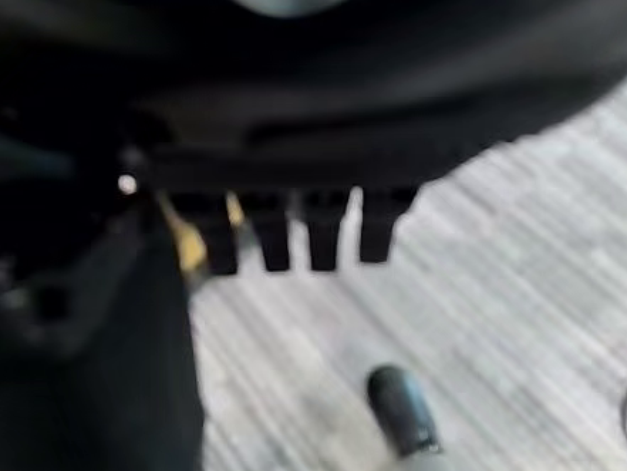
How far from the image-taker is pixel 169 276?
0.074 metres

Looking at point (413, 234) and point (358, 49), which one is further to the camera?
point (413, 234)

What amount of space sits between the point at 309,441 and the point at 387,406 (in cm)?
12.2

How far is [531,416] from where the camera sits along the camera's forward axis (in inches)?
19.83

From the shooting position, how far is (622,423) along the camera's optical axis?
48.0cm

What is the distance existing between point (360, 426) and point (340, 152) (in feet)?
1.819

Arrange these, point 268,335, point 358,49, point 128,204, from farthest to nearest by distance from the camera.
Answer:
point 268,335 > point 128,204 > point 358,49

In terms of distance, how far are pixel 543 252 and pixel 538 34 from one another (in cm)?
58.8

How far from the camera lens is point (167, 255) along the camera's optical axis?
0.073 metres

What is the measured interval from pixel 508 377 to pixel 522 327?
0.066 metres

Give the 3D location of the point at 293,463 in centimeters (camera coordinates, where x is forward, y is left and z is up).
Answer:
(55.1, 2.8, -30.8)

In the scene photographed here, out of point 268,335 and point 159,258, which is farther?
point 268,335

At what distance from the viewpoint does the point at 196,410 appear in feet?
0.267

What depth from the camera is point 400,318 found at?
0.576m

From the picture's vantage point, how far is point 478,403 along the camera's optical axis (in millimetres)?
520

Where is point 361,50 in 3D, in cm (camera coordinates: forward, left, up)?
(4.7, -0.5, 1.9)

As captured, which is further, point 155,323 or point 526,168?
point 526,168

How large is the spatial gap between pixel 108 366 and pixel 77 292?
1.3 cm

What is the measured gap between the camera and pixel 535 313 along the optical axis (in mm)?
539

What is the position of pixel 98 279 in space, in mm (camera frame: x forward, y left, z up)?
(60, 31, -6)

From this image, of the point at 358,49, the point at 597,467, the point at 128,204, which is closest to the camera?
the point at 358,49

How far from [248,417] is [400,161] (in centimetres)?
60.1

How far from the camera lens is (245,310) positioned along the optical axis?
642 mm
